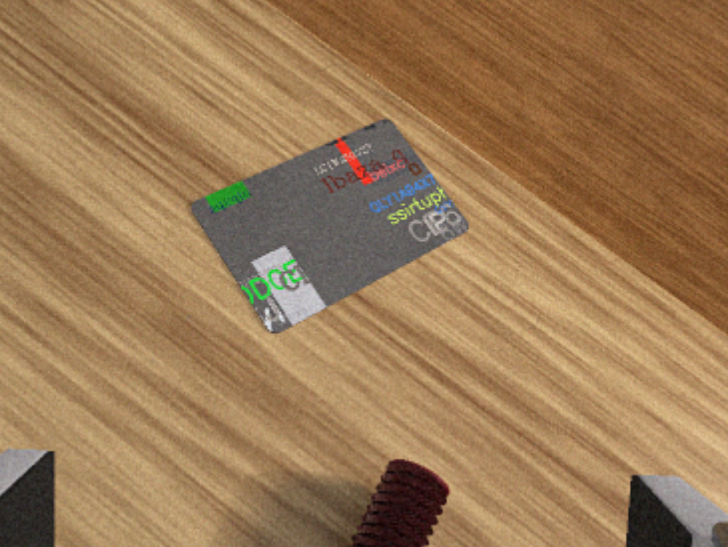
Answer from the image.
Along the camera's viewing axis, the card at [328, 222] is 0.285 metres out.
The spot at [296, 302] sits 0.269 metres from the camera.
The spot at [495, 508] sits 0.257 metres from the camera.
The depth of the spot at [445, 336] is 0.279 metres.
The spot at [66, 480] is at a depth of 0.229 metres.
Measured point to point, the spot at [344, 308] and the card at [328, 222] are 0.032 metres apart.
